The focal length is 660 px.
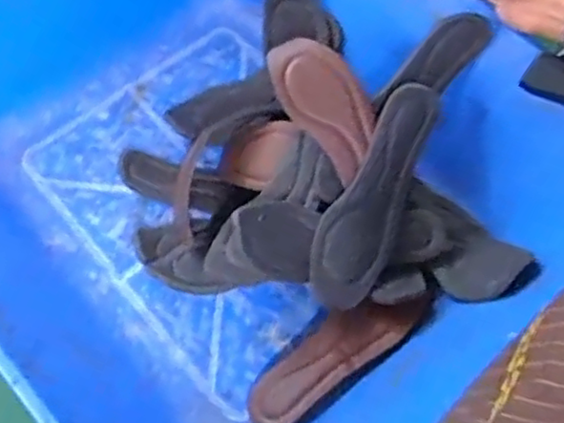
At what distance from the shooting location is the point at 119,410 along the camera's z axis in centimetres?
50.8

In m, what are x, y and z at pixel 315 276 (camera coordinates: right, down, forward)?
(0.030, 0.059, 0.605)

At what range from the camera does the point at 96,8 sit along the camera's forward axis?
70.6 centimetres

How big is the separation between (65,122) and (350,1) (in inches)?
13.36

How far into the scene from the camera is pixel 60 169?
0.690m

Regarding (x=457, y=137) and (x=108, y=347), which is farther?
(x=457, y=137)

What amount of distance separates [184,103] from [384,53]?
0.220m

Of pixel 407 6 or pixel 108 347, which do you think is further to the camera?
pixel 407 6

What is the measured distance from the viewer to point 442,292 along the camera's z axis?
0.630 meters

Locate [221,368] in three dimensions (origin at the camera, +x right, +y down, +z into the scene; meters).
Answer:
(-0.056, 0.147, 0.619)

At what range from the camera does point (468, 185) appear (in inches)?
27.12

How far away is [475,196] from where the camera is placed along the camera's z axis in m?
0.687

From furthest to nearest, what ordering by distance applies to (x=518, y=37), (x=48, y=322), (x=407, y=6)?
(x=407, y=6), (x=518, y=37), (x=48, y=322)

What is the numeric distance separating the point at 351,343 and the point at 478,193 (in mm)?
209

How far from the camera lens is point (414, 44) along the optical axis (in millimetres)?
665

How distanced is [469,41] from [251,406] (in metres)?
0.389

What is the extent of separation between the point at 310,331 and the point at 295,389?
2.62 inches

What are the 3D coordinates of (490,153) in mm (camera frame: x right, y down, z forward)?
(206, -58, 670)

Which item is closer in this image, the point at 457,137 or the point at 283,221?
the point at 283,221

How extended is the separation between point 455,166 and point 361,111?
129 millimetres

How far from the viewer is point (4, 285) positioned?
20.69 inches

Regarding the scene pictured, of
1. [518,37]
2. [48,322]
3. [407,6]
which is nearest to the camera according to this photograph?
[48,322]

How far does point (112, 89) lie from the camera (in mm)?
747
